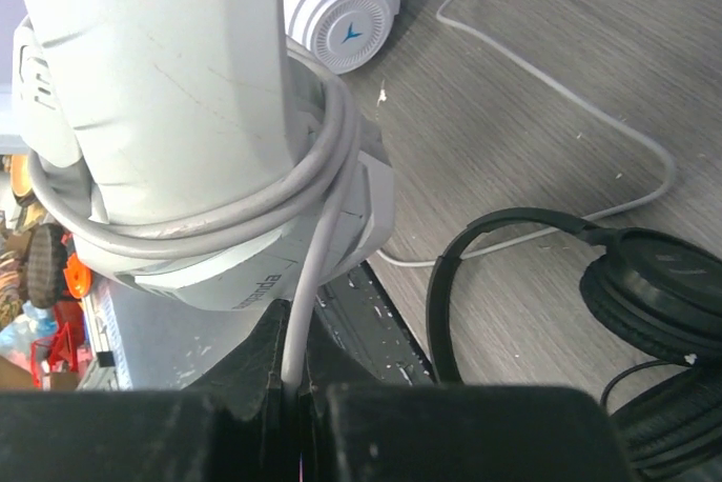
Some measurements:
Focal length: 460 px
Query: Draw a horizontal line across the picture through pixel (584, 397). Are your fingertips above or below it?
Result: above
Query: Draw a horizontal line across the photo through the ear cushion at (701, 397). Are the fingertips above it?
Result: yes
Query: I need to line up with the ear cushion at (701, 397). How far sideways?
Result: right by 0.167 metres
